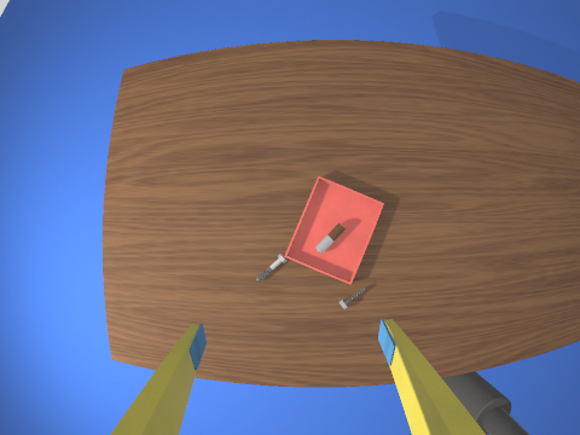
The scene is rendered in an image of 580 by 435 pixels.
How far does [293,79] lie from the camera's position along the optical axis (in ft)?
1.50

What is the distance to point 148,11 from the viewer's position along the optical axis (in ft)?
5.20

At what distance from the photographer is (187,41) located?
151.5cm

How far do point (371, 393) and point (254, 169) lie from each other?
1.36m

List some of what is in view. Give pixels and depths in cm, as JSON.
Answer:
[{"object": "battery", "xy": [330, 238], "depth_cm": 41.6}, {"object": "bolt", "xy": [272, 267], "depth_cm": 42.8}]

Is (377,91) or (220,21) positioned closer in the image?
(377,91)

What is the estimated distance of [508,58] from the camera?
4.330 feet

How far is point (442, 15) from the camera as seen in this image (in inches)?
54.34

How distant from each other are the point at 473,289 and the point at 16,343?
3007 millimetres

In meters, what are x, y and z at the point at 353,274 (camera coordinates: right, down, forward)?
(0.093, 0.084, 0.412)

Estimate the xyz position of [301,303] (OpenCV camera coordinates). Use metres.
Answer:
(0.018, 0.132, 0.430)

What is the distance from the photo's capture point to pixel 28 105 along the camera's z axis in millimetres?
1655

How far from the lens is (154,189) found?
1.531 feet

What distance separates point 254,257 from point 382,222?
8.02 inches

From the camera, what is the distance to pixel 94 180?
1501 millimetres

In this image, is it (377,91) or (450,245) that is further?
(377,91)

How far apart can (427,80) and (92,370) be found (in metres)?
2.22
